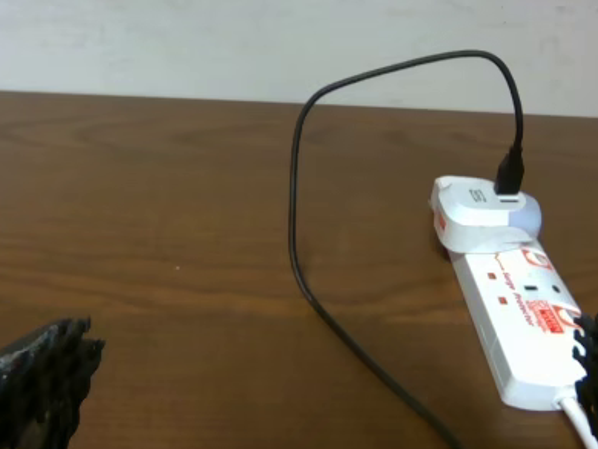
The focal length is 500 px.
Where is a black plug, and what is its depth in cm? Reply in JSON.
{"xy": [511, 166], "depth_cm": 34.9}
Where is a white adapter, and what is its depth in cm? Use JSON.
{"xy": [488, 222], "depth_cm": 33.6}
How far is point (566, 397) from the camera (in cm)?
26.4
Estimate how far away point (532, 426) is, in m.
0.26
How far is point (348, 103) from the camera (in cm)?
62.1
